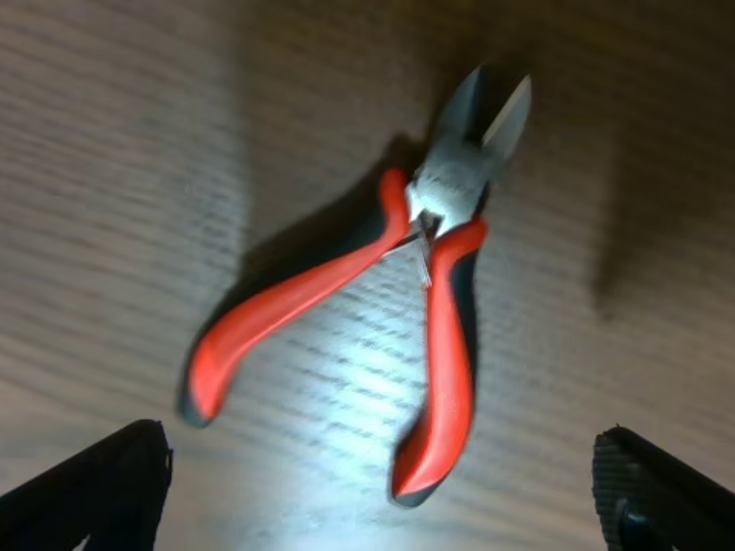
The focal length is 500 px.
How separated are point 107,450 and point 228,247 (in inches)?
1.98

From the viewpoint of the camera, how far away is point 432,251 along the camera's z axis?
0.10 metres

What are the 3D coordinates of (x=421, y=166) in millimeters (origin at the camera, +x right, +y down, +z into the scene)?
(11, -21, 97)

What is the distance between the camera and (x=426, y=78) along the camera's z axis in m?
0.10

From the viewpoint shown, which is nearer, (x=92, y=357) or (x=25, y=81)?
(x=25, y=81)

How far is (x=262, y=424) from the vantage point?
0.14 m

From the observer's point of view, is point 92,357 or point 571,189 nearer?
point 571,189

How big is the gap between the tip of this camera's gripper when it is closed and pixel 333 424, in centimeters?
4.2

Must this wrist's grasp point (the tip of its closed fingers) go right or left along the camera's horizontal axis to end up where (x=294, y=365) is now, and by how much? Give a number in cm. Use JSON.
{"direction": "left", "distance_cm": 2.1}

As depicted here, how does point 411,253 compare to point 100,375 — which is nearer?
point 411,253

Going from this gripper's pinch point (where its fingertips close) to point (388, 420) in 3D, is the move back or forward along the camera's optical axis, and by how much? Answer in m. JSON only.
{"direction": "forward", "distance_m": 0.037}

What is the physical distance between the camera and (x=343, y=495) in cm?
14.5

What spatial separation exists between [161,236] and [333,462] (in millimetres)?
77

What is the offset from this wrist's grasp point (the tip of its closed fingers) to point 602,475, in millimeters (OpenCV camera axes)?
(42, 4, -4)

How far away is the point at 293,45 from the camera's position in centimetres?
9.6

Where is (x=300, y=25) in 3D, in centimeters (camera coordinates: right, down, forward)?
(-1.3, -4.7, 9.4)

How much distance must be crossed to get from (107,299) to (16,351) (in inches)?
1.32

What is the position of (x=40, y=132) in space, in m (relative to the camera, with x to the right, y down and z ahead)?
(-0.070, -0.031, 0.108)

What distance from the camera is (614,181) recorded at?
0.10 meters

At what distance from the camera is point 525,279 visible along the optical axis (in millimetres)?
112

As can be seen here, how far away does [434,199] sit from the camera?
0.319 ft

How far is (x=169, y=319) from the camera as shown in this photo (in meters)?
0.13

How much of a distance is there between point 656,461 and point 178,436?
120 mm

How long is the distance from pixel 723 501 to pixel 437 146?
7.1 centimetres

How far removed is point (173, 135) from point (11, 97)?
0.03 m
